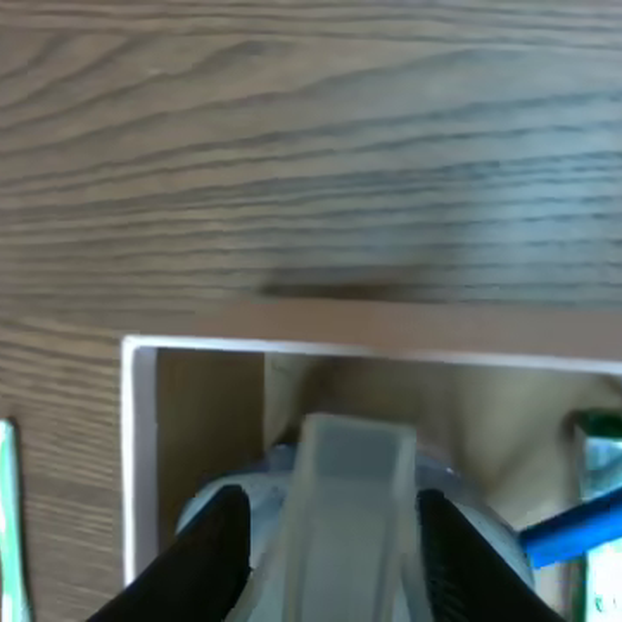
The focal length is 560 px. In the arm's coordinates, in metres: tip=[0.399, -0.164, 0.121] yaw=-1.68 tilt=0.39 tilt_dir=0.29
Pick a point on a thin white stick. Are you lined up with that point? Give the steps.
Thin white stick: pixel (0, 517)
Where the gripper would land: (385, 369)
Error right in the picture ≈ -0.176 m
Error up in the picture ≈ -0.078 m
Picture right, in the arm's axes = (cos(yaw), sin(yaw)) = (cos(-1.68), sin(-1.68)) = (-0.109, -0.994)
Picture up, in the arm's axes = (-sin(yaw), cos(yaw)) = (0.994, -0.109)
Move = error right × picture right + error up × picture up = -0.176 × (-0.109, -0.994) + (-0.078) × (0.994, -0.109) = (-0.058, 0.183) m
Target = tip + move = (0.399, -0.164) + (-0.058, 0.183) = (0.341, 0.019) m
Length of the move = √((-0.058)² + 0.183²) = 0.192 m
Lined up (within 0.02 m)? 0.192 ≥ 0.02, so no
